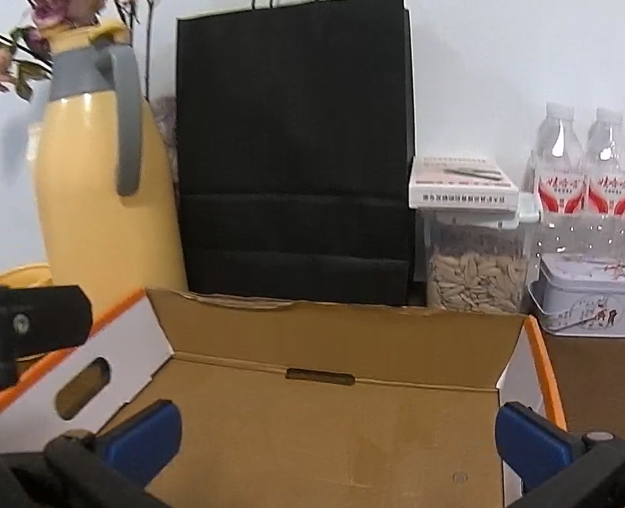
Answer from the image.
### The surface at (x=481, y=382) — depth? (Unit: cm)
36 cm

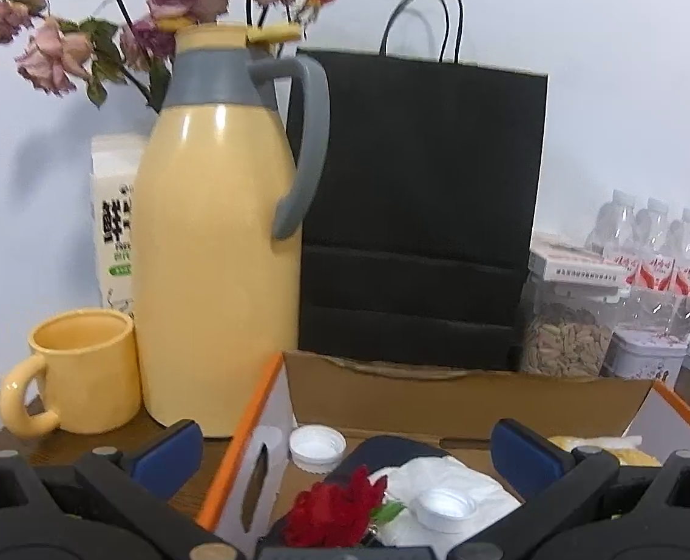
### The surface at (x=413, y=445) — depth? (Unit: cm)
30 cm

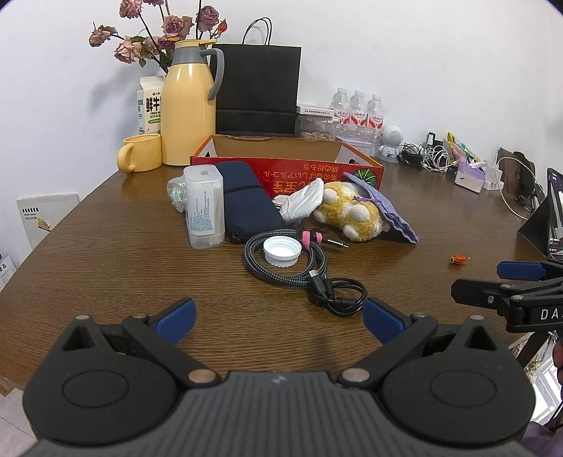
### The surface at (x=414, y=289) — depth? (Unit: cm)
26 cm

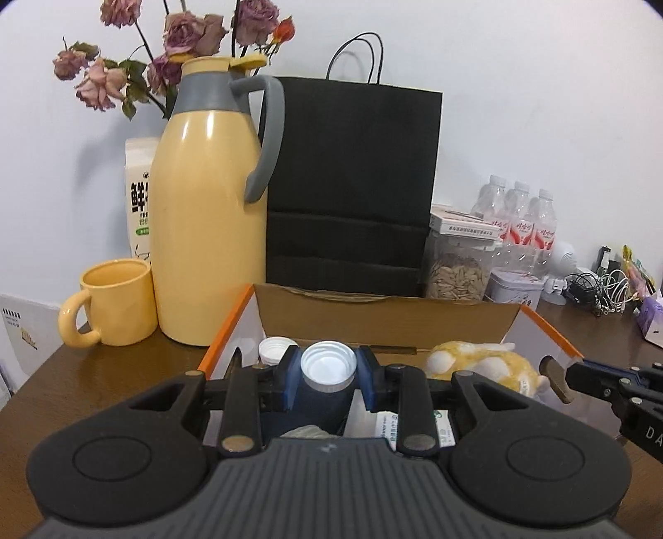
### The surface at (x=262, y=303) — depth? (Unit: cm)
33 cm

